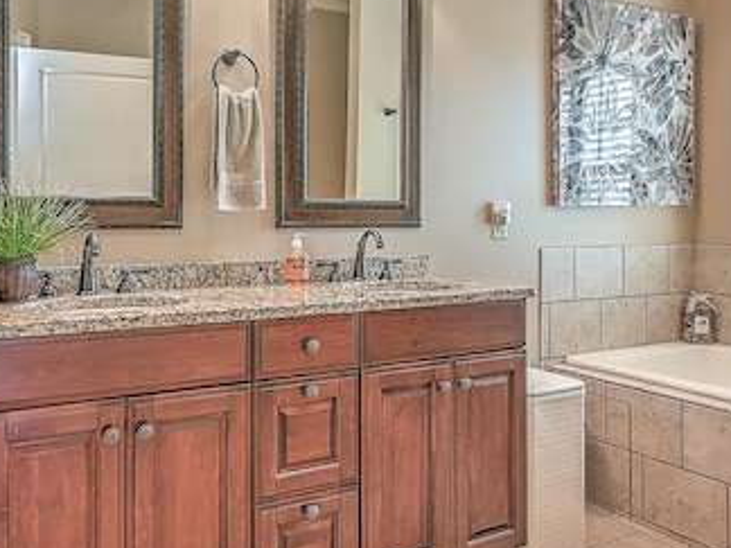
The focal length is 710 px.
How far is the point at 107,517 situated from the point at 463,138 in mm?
1965

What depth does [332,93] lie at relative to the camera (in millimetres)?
2565

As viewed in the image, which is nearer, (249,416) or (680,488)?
(249,416)

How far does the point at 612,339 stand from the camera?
3.43 meters

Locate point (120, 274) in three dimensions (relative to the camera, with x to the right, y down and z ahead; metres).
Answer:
(-0.76, 0.00, 2.16)

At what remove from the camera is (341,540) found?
80.2 inches

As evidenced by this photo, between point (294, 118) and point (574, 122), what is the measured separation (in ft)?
4.61

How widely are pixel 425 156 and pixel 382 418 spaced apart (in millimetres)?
1158

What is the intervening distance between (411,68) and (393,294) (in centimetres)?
102

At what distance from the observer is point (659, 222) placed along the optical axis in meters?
3.60

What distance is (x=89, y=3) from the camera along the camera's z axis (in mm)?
2103

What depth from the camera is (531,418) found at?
2.48m

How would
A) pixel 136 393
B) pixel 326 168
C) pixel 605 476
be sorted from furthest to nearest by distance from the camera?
pixel 605 476 → pixel 326 168 → pixel 136 393

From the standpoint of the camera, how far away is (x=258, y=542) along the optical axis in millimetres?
1896

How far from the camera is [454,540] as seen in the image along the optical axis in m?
2.26

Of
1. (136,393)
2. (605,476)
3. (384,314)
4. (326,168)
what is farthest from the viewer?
(605,476)

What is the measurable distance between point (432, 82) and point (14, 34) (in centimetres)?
154

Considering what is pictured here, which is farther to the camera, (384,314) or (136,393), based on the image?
(384,314)

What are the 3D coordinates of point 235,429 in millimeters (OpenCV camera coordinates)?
(-337, 396, 1839)

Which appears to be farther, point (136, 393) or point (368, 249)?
point (368, 249)

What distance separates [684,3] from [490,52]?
1.33m

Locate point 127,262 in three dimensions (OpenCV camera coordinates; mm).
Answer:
(-753, -38, 2204)

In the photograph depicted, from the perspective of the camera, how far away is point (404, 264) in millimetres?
2758
